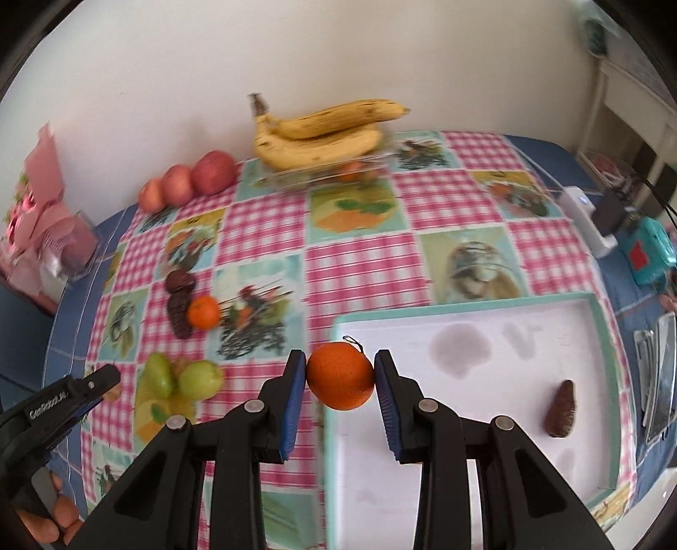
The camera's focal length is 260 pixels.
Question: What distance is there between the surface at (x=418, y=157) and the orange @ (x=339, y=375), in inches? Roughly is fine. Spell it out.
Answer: fifteen inches

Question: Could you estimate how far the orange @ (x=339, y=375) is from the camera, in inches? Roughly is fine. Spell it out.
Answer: five inches

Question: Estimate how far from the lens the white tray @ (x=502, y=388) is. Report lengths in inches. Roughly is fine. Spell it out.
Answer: seven inches

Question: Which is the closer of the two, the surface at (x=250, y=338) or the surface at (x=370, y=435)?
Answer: the surface at (x=370, y=435)

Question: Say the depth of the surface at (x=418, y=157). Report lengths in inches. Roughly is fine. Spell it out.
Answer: fourteen inches

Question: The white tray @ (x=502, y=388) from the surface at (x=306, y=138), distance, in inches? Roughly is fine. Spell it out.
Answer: fifteen inches

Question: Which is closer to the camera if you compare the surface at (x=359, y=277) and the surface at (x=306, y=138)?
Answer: the surface at (x=359, y=277)

